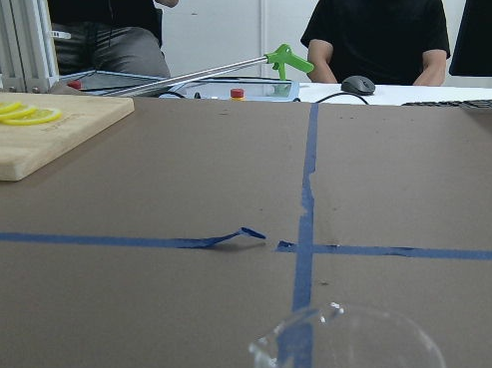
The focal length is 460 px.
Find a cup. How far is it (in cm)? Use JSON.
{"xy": [336, 358], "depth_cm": 20.7}
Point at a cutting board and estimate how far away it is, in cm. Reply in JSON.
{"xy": [15, 150], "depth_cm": 39.9}
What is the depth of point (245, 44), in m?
2.491
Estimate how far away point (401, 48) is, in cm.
156.1
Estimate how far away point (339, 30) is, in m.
1.582
